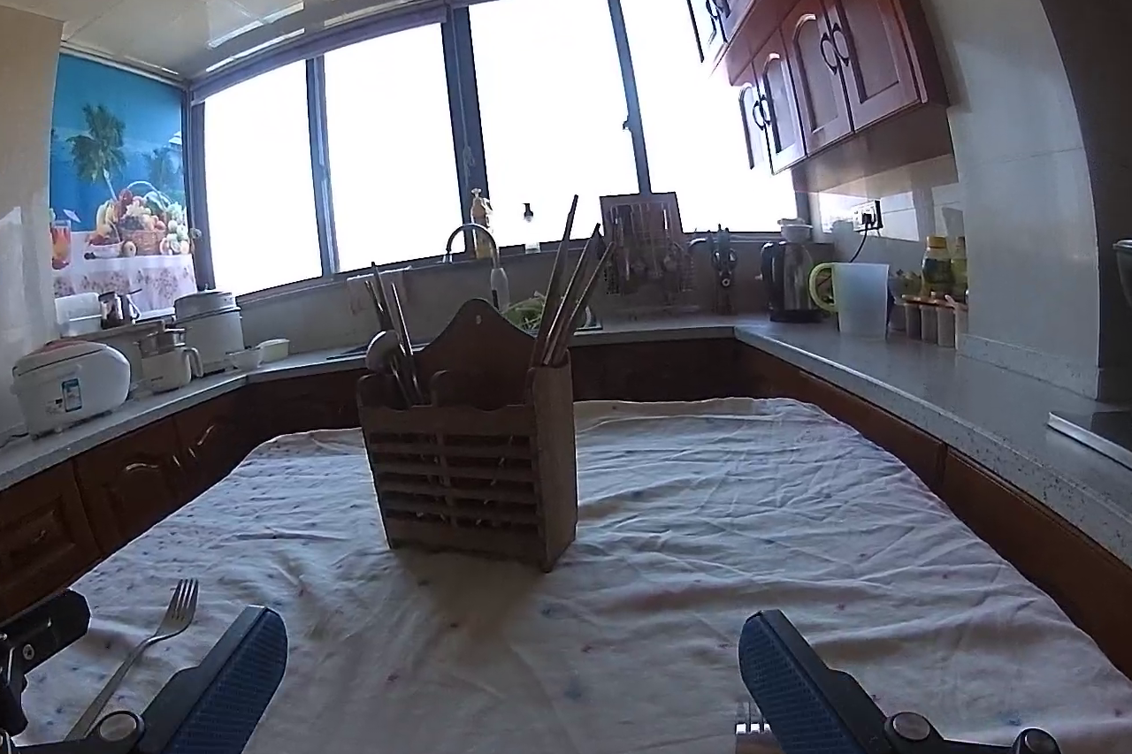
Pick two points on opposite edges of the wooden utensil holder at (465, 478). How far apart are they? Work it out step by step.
Physical size ≈ 18.6 cm
Edges: (461, 308), (472, 553)
Apparent size = √((472 - 461)² + (553 - 308)²) = 245 px
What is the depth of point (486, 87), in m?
1.84
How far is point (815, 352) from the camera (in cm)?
80.6
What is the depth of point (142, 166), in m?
1.70
